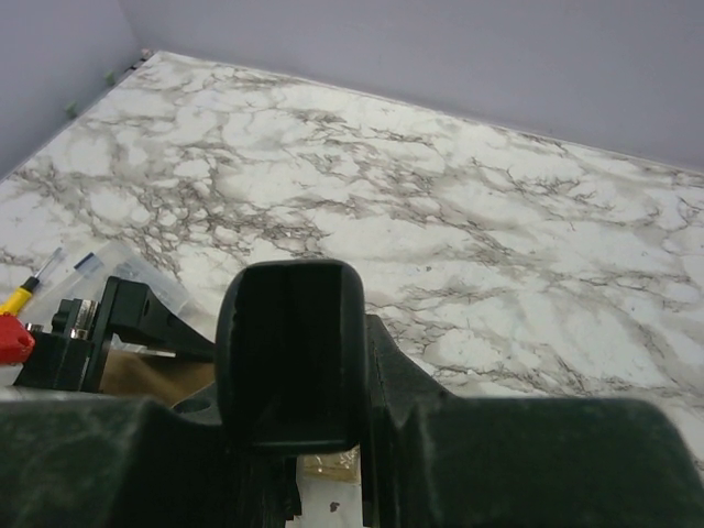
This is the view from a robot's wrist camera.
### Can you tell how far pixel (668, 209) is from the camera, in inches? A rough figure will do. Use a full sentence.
From the viewpoint of this photo, pixel (668, 209) is 22 in away.

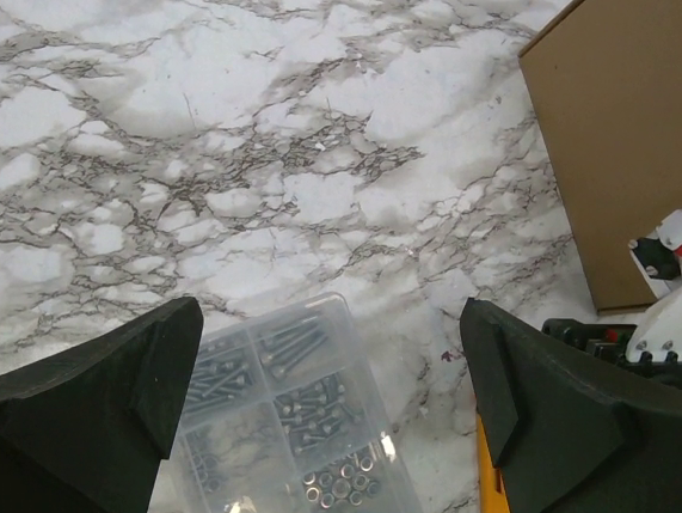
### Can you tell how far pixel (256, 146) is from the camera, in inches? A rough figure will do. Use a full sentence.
From the viewpoint of this photo, pixel (256, 146) is 14 in away.

